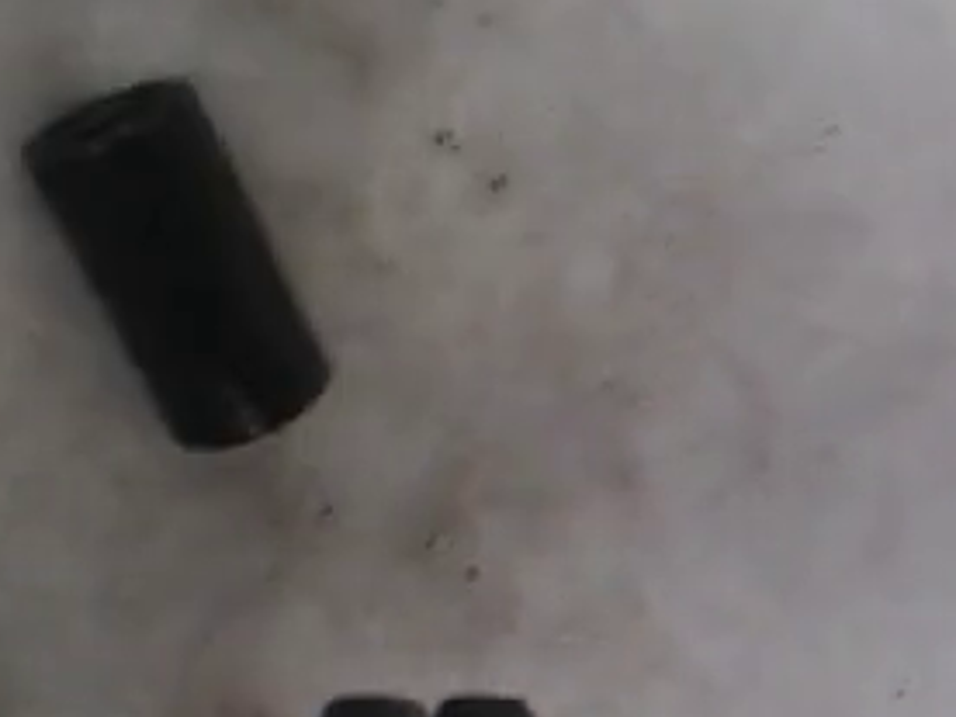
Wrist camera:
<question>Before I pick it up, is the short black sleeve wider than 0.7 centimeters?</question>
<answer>yes</answer>
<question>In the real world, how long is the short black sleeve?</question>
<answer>3.6 centimeters</answer>
